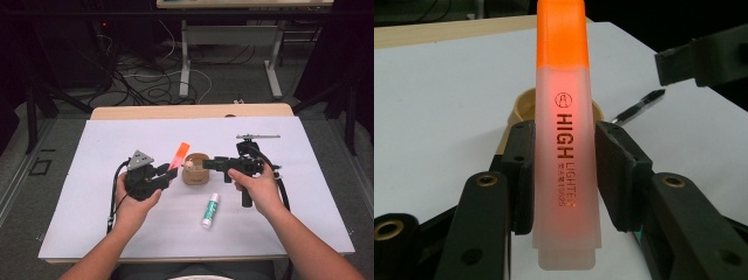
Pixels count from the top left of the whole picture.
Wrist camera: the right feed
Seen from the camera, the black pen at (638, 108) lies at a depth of 14 in.
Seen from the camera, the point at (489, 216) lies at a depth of 2 in.
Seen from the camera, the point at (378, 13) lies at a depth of 59 in.
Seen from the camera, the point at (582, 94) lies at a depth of 4 in.
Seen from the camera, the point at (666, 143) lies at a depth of 13 in.
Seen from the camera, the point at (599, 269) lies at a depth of 8 in.
